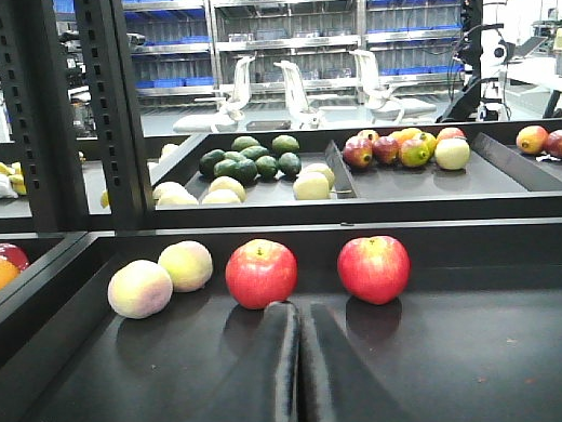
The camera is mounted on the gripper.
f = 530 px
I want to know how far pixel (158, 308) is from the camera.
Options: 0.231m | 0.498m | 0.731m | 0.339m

0.731m

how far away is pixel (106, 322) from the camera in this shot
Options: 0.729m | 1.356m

0.729m

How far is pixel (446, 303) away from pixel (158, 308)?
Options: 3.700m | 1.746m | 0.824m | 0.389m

0.389m

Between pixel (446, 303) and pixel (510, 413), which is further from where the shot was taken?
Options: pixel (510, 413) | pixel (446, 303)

pixel (446, 303)

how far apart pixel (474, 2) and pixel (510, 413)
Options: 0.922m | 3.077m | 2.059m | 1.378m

2.059m

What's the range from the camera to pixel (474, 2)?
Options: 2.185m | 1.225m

2.185m

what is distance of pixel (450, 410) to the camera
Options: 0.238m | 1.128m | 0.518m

0.518m

